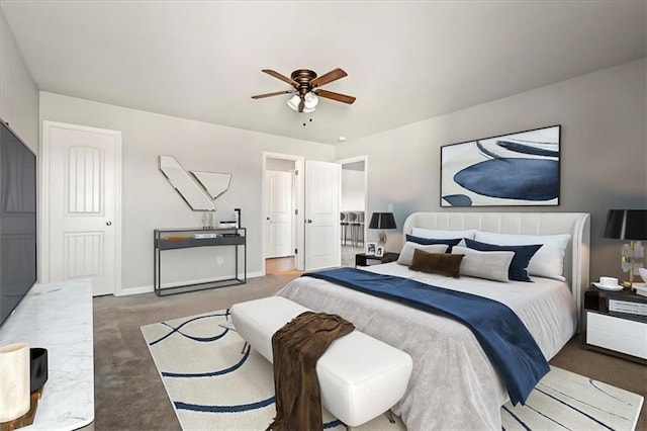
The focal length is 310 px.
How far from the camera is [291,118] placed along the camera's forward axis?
15.4 feet

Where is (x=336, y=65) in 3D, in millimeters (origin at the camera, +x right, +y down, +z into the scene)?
(119, -1411, 2947)

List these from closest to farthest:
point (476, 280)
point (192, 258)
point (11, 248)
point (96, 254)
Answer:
1. point (11, 248)
2. point (476, 280)
3. point (96, 254)
4. point (192, 258)

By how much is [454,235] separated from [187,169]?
12.7 feet

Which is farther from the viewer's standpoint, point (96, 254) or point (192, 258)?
point (192, 258)

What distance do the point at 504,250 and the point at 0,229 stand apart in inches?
140

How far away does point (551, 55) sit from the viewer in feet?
9.07

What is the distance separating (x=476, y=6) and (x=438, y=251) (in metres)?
2.16

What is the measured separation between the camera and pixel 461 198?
418cm

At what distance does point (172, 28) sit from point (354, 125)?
10.2ft

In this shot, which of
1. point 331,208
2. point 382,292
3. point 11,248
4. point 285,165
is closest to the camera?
point 11,248

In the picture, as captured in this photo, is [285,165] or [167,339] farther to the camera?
[285,165]

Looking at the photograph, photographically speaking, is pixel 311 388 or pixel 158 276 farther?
pixel 158 276

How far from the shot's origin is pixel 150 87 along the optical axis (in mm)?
3520

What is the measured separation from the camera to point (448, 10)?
7.13 ft

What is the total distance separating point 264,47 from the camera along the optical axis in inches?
104

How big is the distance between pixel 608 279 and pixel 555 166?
1.25m

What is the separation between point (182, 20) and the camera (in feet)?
7.61

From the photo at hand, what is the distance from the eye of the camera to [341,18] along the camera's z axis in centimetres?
226

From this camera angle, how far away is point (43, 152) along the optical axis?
3758mm

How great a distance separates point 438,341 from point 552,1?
7.62 ft

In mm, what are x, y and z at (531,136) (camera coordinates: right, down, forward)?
(2327, -889, 3512)

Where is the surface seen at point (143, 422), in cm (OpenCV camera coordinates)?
(-100, 115, 174)
